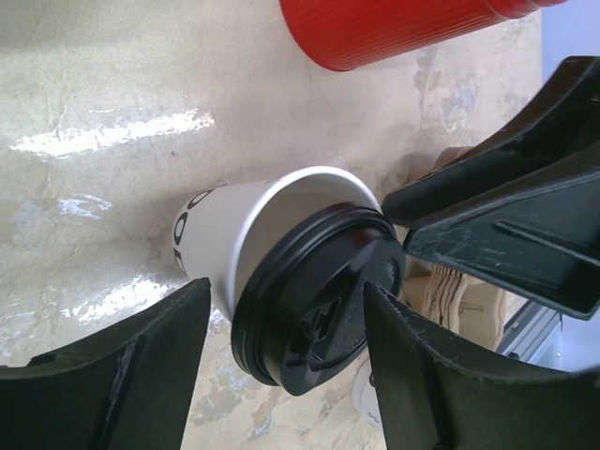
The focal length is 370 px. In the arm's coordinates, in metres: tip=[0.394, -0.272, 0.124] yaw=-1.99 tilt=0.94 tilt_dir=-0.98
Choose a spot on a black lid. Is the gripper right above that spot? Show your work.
Black lid: at (298, 319)
Where the gripper would land: (285, 288)
Error right in the image ≈ -0.007 m (measured in the arm's xy plane; from this camera angle, the point appears right of the landing spot)
Error up in the image ≈ -0.005 m
Image right, in the arm's axes = (cos(yaw), sin(yaw)) = (cos(-1.99), sin(-1.99)) = (-0.407, -0.913)
Image up, in the arm's axes = (-sin(yaw), cos(yaw)) = (0.913, -0.407)
Move = error right · image right + error up · image up = -0.007 · (-0.407, -0.913) + (-0.005) · (0.913, -0.407) = (-0.002, 0.008) m
Goal = tip + move = (0.394, -0.272) + (-0.002, 0.008) = (0.392, -0.264) m
Length of the move = √((-0.002)² + 0.008²) = 0.008 m
Lined up (within 0.02 m)? 0.008 < 0.02, so yes
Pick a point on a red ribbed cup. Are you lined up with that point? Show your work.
Red ribbed cup: at (344, 35)
Where the gripper would land: (285, 288)
Error right in the image ≈ 0.089 m
Error up in the image ≈ 0.142 m
Image right, in the arm's axes = (cos(yaw), sin(yaw)) = (cos(-1.99), sin(-1.99)) = (-0.407, -0.913)
Image up, in the arm's axes = (-sin(yaw), cos(yaw)) = (0.913, -0.407)
Move = error right · image right + error up · image up = 0.089 · (-0.407, -0.913) + 0.142 · (0.913, -0.407) = (0.093, -0.139) m
Goal = tip + move = (0.394, -0.272) + (0.093, -0.139) = (0.487, -0.411) m
Length of the move = √(0.093² + (-0.139)²) = 0.167 m
Lined up (within 0.02 m)? 0.167 ≥ 0.02, so no
